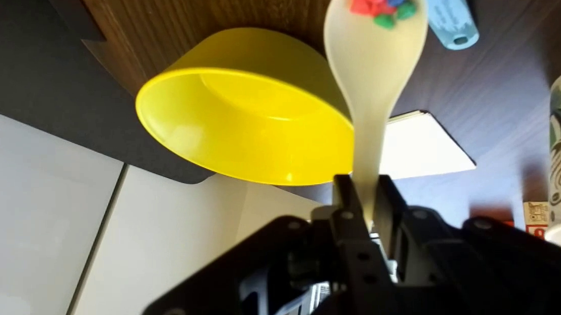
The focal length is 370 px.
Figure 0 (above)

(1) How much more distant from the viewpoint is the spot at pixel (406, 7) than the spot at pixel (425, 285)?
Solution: By about 3.1 cm.
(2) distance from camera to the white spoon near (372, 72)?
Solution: I'd say 13.7 cm.
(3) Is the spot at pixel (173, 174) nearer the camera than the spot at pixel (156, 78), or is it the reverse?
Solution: That would be the spot at pixel (156, 78).
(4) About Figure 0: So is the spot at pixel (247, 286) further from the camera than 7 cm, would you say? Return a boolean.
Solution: true
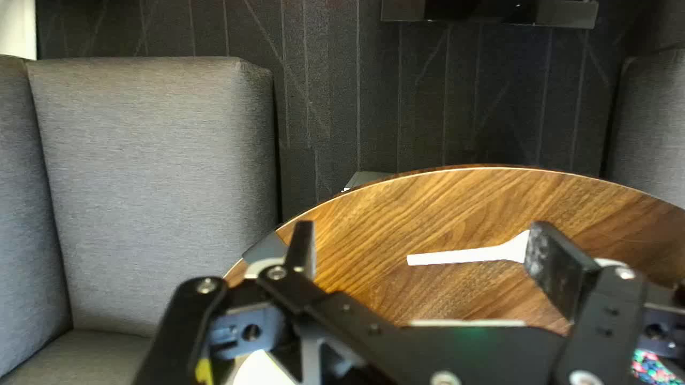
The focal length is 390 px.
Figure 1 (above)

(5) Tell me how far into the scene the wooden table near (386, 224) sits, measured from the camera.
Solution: 40.5 cm or so.
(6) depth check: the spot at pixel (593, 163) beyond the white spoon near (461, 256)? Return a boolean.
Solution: true
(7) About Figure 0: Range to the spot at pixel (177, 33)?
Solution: 30.0 cm, roughly.
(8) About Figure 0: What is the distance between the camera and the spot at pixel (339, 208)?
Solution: The spot at pixel (339, 208) sits about 13.4 cm away.
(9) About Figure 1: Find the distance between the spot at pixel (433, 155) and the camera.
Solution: 144.3 cm from the camera.
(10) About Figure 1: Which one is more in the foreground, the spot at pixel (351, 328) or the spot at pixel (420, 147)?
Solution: Closer: the spot at pixel (351, 328)
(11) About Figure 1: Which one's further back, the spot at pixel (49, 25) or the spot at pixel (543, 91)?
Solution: It's the spot at pixel (49, 25).
